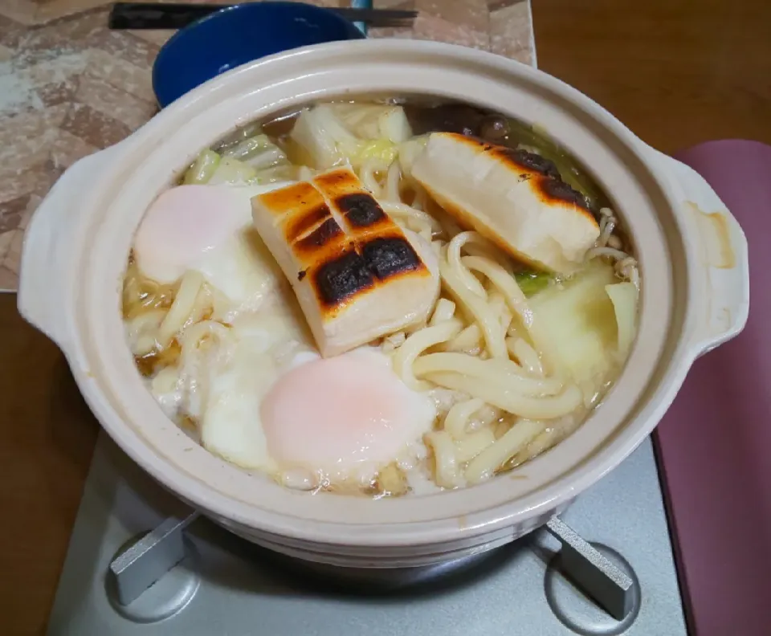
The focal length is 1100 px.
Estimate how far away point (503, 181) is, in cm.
33.6
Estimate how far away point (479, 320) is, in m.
0.337
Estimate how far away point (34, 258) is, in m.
0.327
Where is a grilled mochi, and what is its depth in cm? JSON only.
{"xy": [346, 260], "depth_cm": 31.8}
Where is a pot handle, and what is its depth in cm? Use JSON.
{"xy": [712, 256], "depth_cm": 33.0}
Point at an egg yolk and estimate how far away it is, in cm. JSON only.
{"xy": [341, 415], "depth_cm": 32.0}
